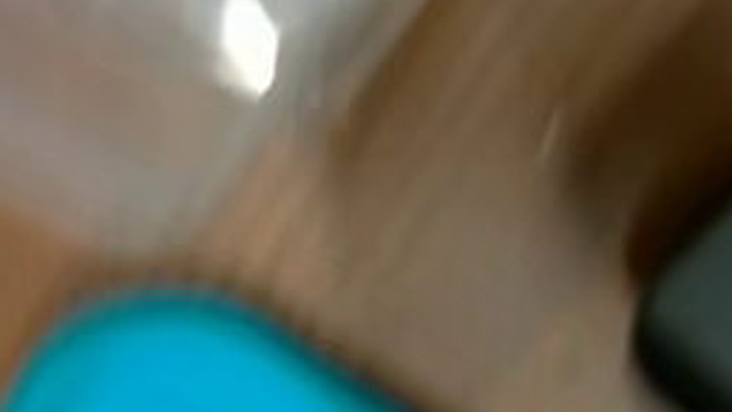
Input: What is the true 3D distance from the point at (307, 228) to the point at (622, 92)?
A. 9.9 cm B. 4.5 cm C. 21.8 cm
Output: A.
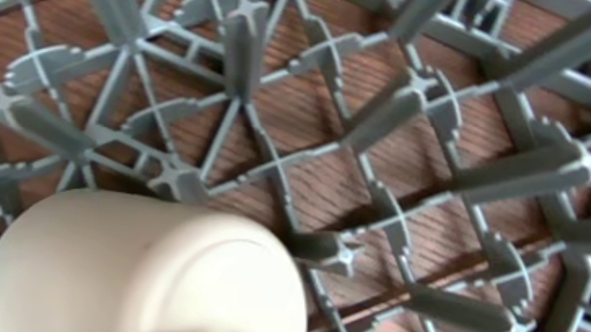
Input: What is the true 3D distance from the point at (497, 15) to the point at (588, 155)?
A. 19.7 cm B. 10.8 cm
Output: B.
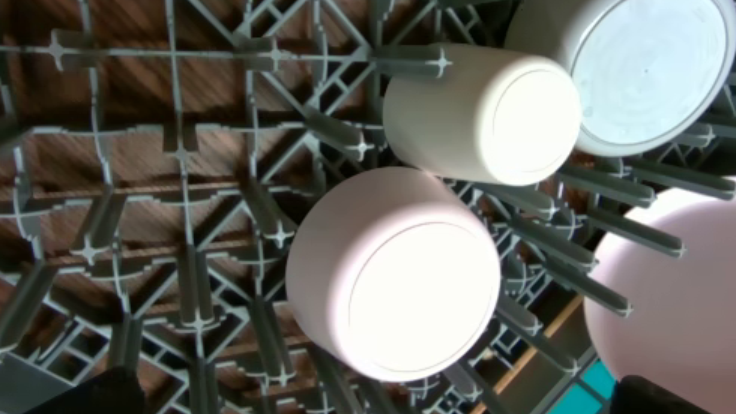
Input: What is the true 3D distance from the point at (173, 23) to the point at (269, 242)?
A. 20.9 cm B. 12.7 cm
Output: B.
